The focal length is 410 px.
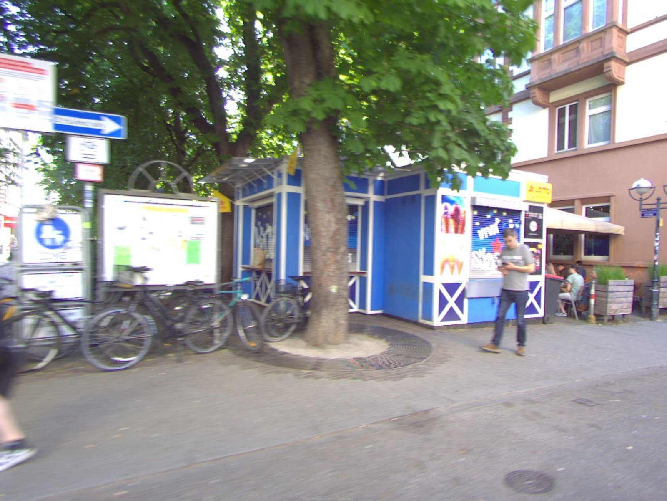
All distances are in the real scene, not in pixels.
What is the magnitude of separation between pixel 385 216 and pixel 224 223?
16.4ft

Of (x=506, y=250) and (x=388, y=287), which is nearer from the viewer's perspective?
(x=506, y=250)

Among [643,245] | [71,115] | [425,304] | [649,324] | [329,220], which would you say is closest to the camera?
[71,115]

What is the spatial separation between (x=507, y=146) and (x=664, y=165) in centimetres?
1017

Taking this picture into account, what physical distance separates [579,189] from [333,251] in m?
12.4

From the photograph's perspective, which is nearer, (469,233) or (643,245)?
(469,233)

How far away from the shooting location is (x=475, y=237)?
8.04m

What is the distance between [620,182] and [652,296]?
421 centimetres

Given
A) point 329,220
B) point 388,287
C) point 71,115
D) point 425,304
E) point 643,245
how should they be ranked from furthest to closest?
point 643,245
point 388,287
point 425,304
point 329,220
point 71,115

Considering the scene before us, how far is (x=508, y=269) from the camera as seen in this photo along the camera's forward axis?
20.1ft

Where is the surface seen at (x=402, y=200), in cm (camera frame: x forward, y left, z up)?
(831, -139, 97)

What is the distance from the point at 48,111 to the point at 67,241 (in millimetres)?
1511

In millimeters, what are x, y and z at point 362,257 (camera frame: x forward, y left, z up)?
(8877, -635, -145)

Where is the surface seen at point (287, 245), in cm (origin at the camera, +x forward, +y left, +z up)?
(780, 87, 8)

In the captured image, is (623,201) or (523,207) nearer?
(523,207)

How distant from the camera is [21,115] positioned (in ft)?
15.7

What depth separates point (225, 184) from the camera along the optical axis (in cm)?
1156

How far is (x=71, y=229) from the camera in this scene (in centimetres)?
494

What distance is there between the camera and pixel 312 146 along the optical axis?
5.93 metres

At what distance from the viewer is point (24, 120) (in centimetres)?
486

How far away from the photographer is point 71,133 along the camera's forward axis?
5.00m

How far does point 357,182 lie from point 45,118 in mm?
5442

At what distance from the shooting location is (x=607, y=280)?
1004cm
